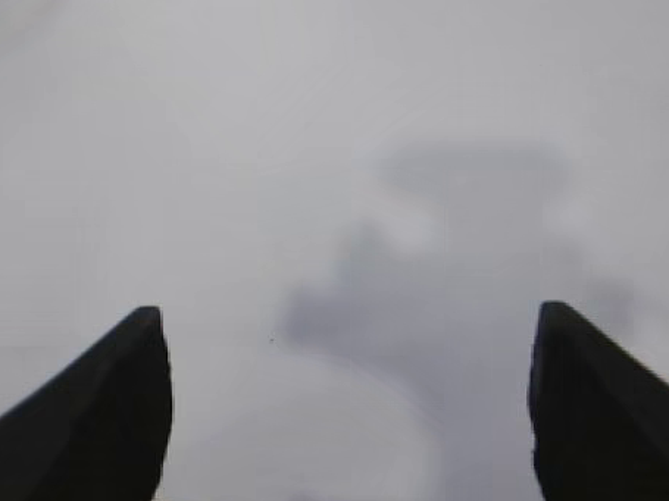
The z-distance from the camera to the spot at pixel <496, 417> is 14.0 inches.
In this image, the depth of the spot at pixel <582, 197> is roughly 16.5 inches.
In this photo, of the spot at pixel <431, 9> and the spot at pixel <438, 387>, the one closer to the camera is the spot at pixel <438, 387>.
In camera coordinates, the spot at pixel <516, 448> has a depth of 13.8 inches.
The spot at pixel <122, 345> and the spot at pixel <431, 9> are 17.3 inches apart.
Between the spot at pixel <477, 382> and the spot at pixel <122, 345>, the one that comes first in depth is the spot at pixel <122, 345>.
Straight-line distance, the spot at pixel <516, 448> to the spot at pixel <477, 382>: 1.4 inches.
